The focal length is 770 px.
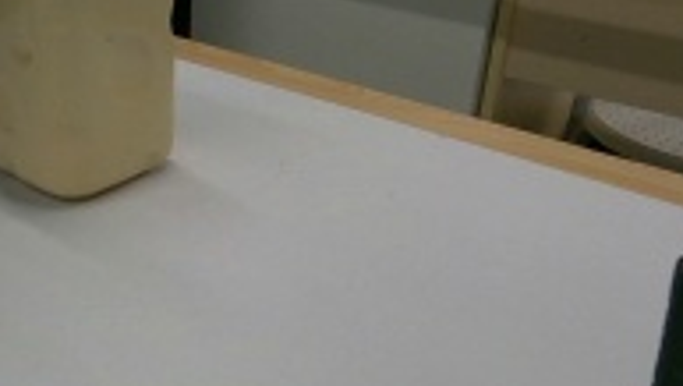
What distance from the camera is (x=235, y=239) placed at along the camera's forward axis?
35.1 centimetres

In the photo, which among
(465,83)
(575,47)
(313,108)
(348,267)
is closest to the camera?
(348,267)

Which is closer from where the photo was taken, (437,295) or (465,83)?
(437,295)

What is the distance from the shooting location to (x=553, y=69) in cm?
155.2

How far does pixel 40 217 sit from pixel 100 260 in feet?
0.166

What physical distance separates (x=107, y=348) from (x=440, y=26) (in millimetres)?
1411

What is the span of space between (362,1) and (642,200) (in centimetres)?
130.2

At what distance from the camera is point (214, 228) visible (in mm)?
358

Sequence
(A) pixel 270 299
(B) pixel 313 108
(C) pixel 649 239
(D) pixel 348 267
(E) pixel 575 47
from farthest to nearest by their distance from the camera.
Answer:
(E) pixel 575 47
(B) pixel 313 108
(C) pixel 649 239
(D) pixel 348 267
(A) pixel 270 299

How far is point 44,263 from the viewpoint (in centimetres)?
31.7

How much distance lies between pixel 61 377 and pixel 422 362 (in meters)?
0.130

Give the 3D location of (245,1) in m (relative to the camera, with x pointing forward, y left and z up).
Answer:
(1.788, 0.225, 0.440)

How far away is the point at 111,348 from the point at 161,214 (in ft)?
0.344

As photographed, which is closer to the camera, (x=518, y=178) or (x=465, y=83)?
(x=518, y=178)

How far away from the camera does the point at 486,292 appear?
0.332m

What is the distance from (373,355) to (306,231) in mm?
92

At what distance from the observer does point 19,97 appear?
0.343m

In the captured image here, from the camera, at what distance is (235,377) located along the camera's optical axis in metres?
0.266

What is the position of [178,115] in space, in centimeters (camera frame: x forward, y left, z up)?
(48.1, 10.4, 4.9)

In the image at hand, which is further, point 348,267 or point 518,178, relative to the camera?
point 518,178

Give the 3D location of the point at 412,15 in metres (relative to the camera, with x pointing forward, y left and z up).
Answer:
(1.618, -0.137, 0.357)

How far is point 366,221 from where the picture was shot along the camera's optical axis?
0.377 metres

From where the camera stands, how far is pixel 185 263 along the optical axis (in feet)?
1.077
